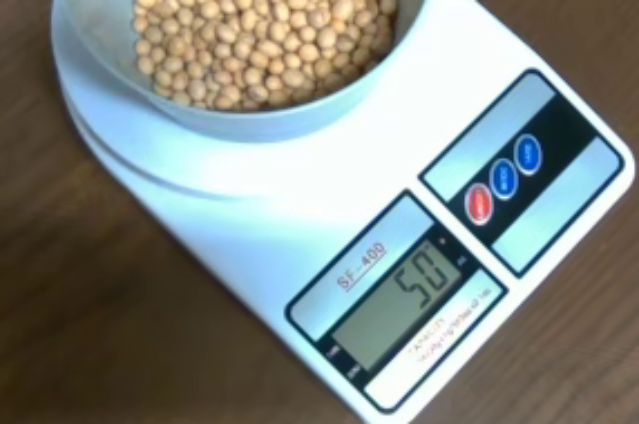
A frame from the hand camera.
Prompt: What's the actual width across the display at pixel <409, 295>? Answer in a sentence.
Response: My estimate is 0.8 inches.

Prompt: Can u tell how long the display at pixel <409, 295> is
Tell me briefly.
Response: Roughly 2.0 inches.

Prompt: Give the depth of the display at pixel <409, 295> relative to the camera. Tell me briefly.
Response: Estimated at 10.7 inches.

